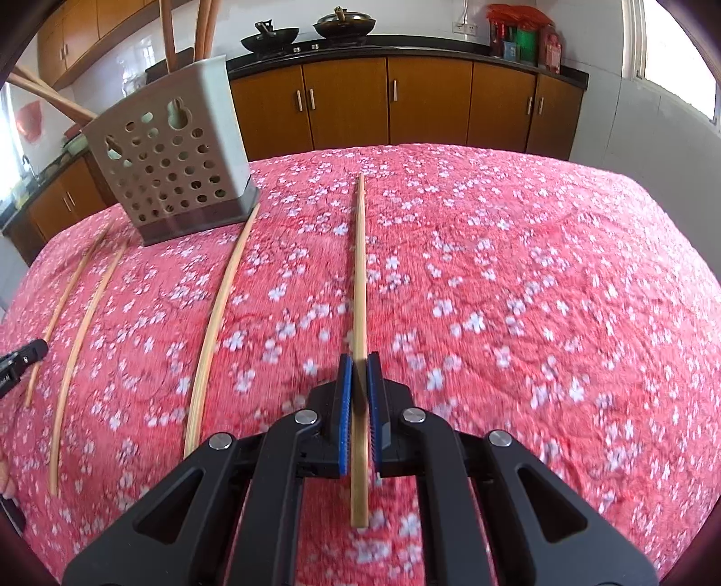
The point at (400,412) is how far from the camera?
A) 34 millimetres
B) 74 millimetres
B)
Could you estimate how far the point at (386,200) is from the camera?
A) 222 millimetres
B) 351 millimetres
A)
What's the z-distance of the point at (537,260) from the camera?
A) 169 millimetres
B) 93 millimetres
A)
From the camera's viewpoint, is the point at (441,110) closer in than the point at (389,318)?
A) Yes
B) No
B)
